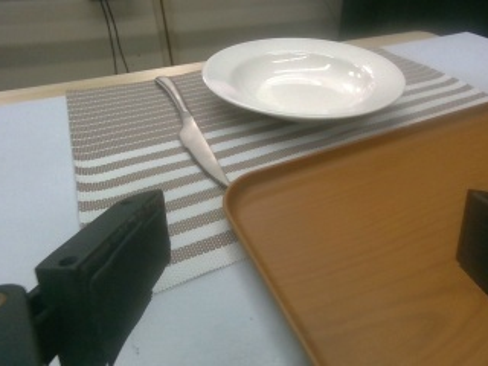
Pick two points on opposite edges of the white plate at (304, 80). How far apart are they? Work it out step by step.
Actual size ≈ 20.1 cm
Opposite edges: (205, 80), (403, 80)
Size in the image = 403 - 205 = 198 px
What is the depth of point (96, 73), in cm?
125.3
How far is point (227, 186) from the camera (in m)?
0.250
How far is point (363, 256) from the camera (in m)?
0.203
